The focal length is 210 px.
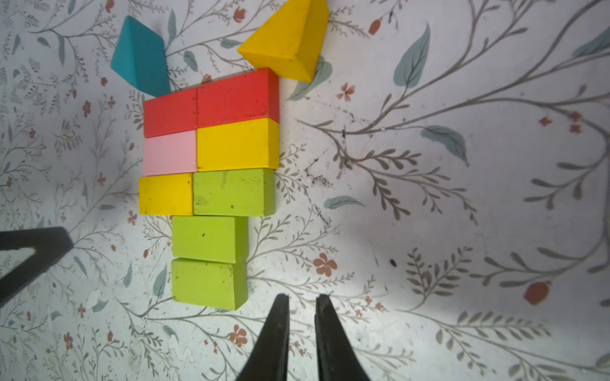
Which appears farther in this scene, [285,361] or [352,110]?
[352,110]

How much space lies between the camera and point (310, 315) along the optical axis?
0.140 meters

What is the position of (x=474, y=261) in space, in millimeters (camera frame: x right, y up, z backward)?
(87, -35, -108)

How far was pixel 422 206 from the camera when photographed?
117 mm

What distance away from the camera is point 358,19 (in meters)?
0.130

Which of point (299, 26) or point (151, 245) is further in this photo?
point (151, 245)

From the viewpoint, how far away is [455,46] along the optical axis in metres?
0.112

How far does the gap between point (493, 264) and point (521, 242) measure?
0.60 inches

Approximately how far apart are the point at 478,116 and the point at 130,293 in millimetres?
304

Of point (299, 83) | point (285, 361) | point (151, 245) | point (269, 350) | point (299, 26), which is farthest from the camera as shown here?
point (151, 245)

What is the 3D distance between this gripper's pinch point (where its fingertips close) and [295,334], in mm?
65

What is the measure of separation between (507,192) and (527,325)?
0.059 m

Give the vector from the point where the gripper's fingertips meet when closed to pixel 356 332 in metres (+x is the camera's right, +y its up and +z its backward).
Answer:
(0.033, -0.031, -0.034)

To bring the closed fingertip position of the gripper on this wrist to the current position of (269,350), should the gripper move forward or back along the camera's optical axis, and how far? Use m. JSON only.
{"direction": "back", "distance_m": 0.029}

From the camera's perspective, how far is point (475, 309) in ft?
0.355

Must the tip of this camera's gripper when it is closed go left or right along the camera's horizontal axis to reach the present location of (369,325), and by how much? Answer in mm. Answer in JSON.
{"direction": "right", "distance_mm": 40}

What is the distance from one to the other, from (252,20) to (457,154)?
16.1 cm

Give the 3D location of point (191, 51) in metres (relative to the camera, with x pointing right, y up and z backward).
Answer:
(-0.093, 0.106, -0.180)

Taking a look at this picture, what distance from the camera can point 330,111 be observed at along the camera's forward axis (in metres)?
0.136

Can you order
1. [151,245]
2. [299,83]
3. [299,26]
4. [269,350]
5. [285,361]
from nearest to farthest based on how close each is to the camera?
[269,350] → [285,361] → [299,26] → [299,83] → [151,245]

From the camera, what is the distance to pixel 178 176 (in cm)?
16.5

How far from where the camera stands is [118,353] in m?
0.213

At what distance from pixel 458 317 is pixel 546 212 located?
6.2 cm

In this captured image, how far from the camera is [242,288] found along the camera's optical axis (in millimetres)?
154

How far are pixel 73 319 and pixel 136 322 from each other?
0.366 feet

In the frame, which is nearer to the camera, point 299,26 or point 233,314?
point 299,26

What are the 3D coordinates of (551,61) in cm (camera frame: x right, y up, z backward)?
(11.5, 5.4, -9.8)
